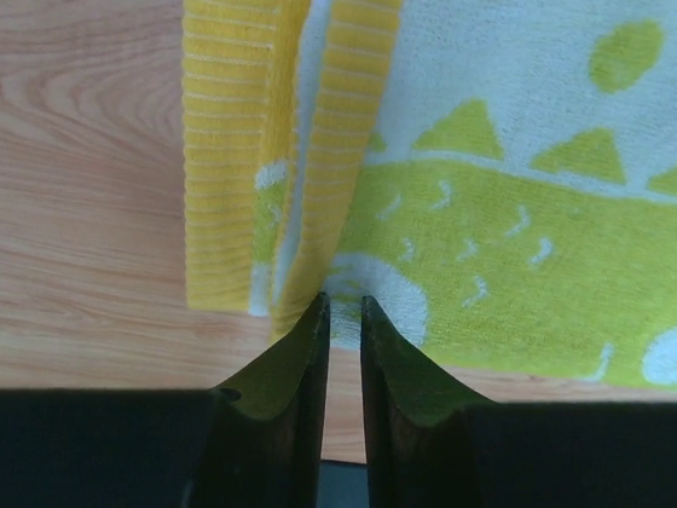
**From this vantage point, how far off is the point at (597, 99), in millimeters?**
112mm.

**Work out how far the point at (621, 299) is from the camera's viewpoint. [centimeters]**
14.7cm.

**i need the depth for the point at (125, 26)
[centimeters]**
11.6cm.

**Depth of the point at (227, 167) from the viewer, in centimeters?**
12.9cm.

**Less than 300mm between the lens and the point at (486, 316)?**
Yes.

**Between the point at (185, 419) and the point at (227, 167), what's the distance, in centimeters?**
10.4cm.

